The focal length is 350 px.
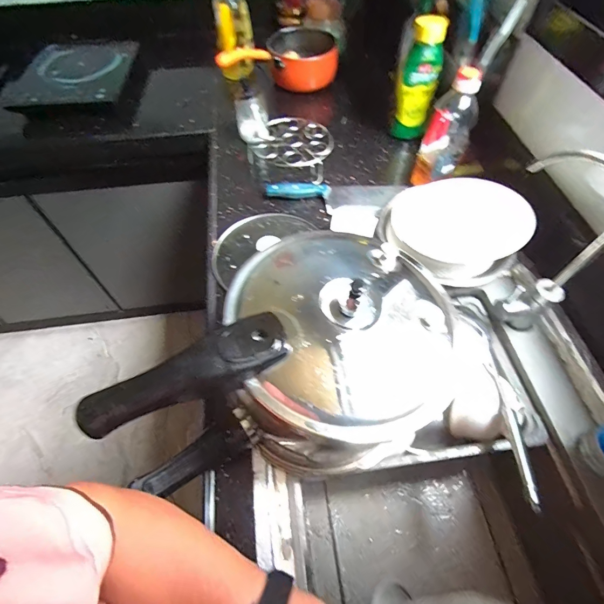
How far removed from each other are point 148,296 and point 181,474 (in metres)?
1.160

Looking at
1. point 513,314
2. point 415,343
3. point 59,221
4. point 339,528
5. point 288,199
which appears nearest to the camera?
point 415,343

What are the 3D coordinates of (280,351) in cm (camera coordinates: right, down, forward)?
(-2.0, 4.6, 33.0)

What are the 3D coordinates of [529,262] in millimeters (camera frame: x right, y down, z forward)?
(396, -69, 614)

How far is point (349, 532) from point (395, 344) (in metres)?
0.352

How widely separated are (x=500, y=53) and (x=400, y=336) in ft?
1.862

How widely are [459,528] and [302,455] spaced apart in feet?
1.131

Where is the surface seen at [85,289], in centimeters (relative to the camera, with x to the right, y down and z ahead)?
(-84.0, -4.9, 136.7)

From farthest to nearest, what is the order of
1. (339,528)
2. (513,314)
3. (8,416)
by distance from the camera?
(8,416)
(339,528)
(513,314)

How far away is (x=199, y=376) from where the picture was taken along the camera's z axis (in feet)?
1.050

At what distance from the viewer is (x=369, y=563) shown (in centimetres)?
57.1

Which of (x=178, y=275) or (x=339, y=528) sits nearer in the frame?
(x=339, y=528)

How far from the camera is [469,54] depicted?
68.5 cm

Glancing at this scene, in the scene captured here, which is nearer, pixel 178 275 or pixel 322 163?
pixel 322 163

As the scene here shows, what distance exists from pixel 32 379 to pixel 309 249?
1.400m

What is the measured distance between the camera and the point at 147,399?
0.311 m

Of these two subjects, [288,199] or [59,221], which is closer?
[288,199]

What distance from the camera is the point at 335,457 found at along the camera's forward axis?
1.499 feet

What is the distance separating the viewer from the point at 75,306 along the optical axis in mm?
1408

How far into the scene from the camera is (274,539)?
16.31 inches

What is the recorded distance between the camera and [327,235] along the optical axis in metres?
0.447

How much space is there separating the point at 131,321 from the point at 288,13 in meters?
1.222

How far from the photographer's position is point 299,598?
284 millimetres
